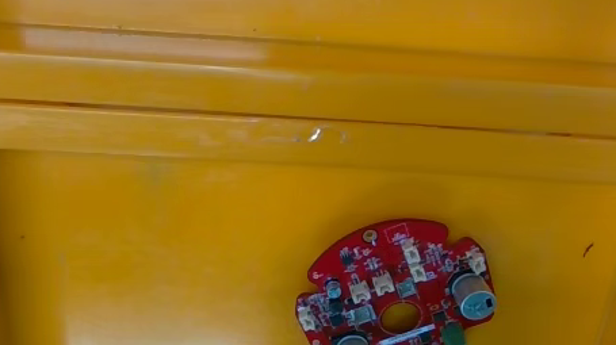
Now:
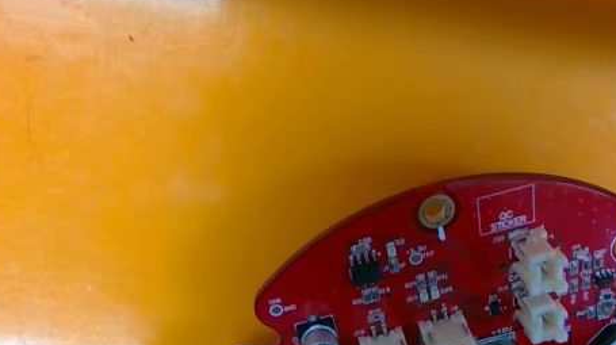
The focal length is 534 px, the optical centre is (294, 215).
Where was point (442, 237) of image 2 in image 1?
[374, 244]
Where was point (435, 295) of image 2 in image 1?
[376, 266]
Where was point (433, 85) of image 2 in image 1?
[369, 185]
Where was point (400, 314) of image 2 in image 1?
[363, 275]
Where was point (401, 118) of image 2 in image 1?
[358, 198]
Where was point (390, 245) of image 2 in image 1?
[355, 249]
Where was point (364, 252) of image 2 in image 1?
[345, 252]
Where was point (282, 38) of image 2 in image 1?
[308, 175]
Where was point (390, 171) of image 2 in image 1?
[356, 218]
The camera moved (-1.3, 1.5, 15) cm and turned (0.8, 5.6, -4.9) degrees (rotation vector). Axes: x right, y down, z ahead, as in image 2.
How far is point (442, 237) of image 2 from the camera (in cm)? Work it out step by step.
In image 1: (374, 244)
Lens distortion: small
Without the rotation = (374, 244) rotated by (-0.8, -5.6, 4.9) degrees = (318, 256)
Disparity in x = 318 - 442 = -124 px
Pixels from centre = 318 - 294 = 24 px
Depth = (focal length * move right - pixels from centre * move ahead) / disparity = (534 * (-1.3) - 24 * 15) / (-124) = (-694.2 - 360) / (-124) = -1054.2 / (-124) = 8.5 cm
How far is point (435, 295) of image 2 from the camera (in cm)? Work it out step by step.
In image 1: (376, 266)
Lens distortion: small
Without the rotation = (376, 266) rotated by (-0.8, -5.6, 4.9) degrees = (318, 278)
Disparity in x = 318 - 435 = -117 px
Pixels from centre = 318 - 294 = 24 px
Depth = (focal length * move right - pixels from centre * move ahead) / disparity = (534 * (-1.3) - 24 * 15) / (-117) = (-694.2 - 360) / (-117) = -1054.2 / (-117) = 9.0 cm
